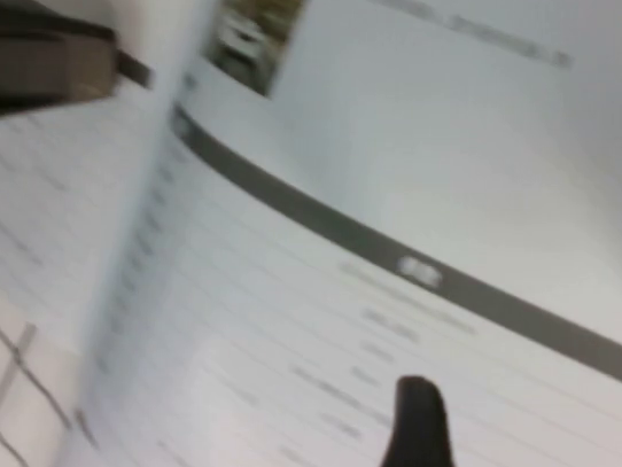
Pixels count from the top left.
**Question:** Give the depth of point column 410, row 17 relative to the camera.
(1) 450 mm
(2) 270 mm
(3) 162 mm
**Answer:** (3) 162 mm

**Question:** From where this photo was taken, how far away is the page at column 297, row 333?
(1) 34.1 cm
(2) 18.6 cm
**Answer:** (2) 18.6 cm

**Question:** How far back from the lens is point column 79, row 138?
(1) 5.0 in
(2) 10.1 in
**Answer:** (2) 10.1 in

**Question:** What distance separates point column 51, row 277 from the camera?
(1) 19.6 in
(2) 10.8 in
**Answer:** (2) 10.8 in

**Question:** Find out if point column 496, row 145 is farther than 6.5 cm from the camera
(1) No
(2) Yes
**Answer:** (2) Yes

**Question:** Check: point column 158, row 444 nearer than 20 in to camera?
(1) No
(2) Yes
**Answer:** (2) Yes

